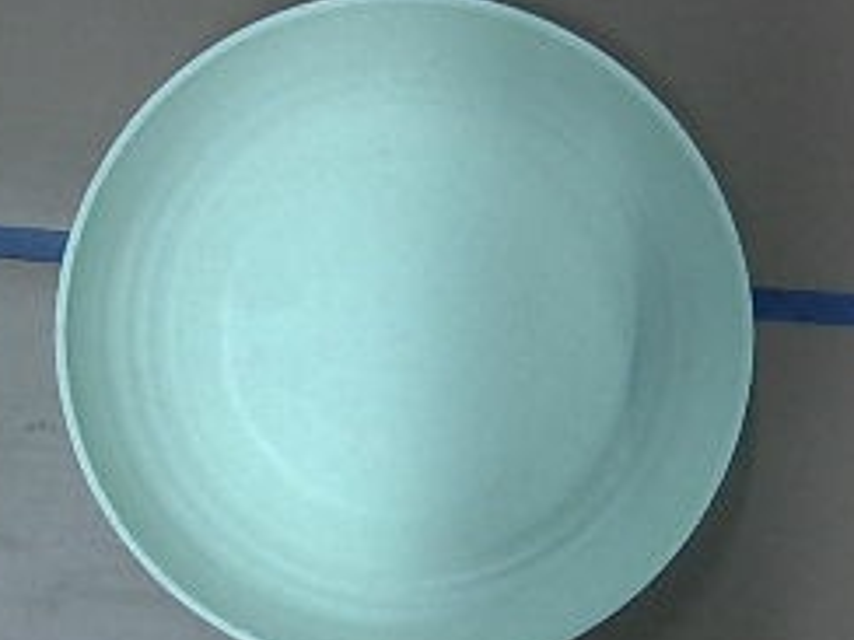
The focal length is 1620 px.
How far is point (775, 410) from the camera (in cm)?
49.3
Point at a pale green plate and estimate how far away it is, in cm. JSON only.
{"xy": [407, 299], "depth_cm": 48.5}
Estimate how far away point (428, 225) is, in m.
0.483
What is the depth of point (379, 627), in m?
0.486
